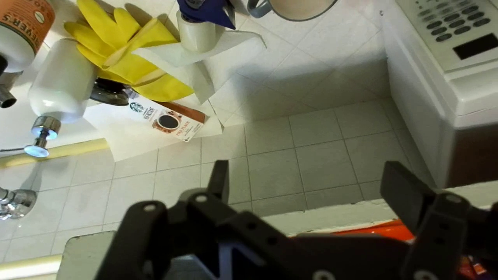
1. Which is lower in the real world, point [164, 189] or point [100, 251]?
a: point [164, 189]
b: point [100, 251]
a
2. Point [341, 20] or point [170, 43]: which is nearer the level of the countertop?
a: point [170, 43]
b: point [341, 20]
b
